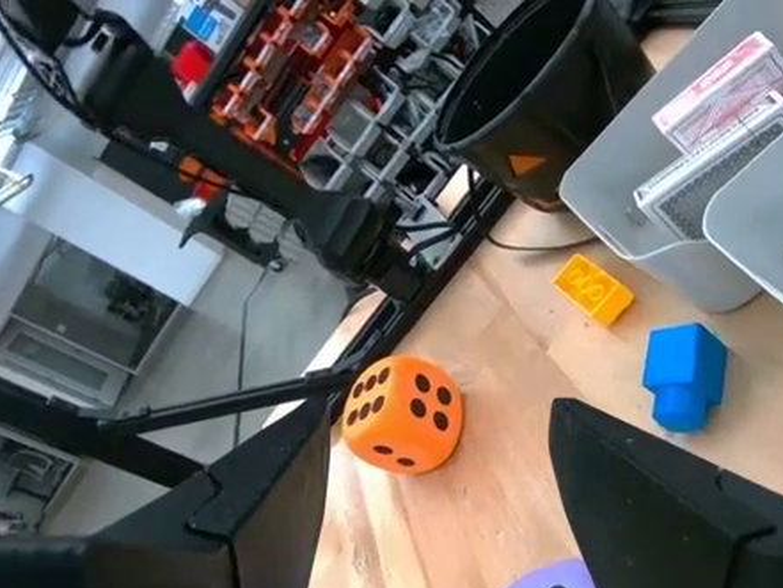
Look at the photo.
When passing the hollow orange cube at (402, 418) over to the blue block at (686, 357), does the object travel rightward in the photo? Yes
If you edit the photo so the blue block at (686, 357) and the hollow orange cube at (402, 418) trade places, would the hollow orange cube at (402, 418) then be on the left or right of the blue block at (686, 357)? Right
